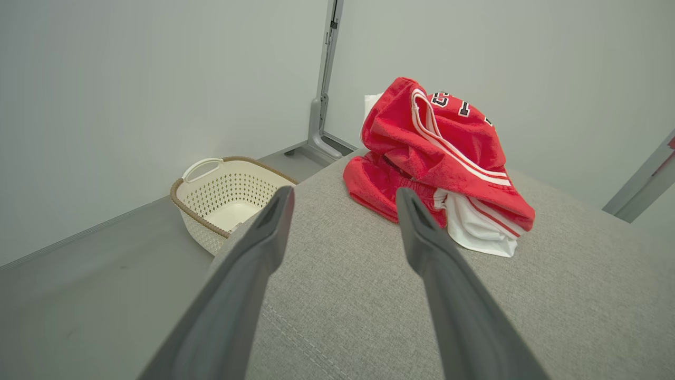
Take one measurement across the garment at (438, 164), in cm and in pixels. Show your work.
Actual size ≈ 19.8 cm
Edges: (361, 134), (522, 197)
Apparent size = √((522 − 361)² + (197 − 134)²) = 173 px
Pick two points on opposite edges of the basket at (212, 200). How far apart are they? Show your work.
Actual size ≈ 24.4 cm
Edges: (185, 225), (258, 161)
Apparent size = √((258 − 185)² + (225 − 161)²) = 97 px
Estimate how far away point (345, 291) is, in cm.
23.6
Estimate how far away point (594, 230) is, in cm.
35.1
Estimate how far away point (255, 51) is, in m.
0.661
